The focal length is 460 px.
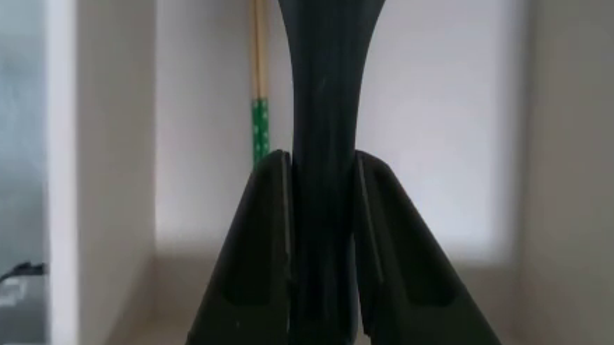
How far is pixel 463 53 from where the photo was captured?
0.383m

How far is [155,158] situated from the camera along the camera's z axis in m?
0.417

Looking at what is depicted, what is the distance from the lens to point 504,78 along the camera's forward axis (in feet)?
1.262

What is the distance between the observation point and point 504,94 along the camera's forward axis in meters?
0.386

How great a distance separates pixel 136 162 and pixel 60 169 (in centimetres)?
8.6

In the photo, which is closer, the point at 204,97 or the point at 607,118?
the point at 607,118

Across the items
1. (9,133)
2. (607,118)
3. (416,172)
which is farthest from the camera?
(9,133)

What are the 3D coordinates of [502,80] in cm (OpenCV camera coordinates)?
(16.1, -7.6, 38.5)

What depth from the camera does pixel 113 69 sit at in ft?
1.121

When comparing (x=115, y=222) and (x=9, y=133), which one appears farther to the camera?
(x=9, y=133)

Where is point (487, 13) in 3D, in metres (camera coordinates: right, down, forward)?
(0.146, -0.130, 0.378)

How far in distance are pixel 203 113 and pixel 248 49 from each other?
0.232 feet

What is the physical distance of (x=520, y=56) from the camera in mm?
381

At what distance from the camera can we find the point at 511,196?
0.393 metres

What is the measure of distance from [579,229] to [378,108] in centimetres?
17.3

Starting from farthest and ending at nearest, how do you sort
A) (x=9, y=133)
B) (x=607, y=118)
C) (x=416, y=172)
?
(x=9, y=133) > (x=416, y=172) > (x=607, y=118)

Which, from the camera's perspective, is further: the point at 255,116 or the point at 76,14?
the point at 255,116

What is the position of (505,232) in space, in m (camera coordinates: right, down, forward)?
(0.169, 0.052, 0.397)

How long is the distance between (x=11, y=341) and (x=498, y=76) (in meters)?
0.638

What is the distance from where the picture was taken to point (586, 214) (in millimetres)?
303

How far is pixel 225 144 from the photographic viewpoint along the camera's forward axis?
41.5 cm

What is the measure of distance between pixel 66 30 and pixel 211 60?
138mm

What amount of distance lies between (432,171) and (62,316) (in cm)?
30.5
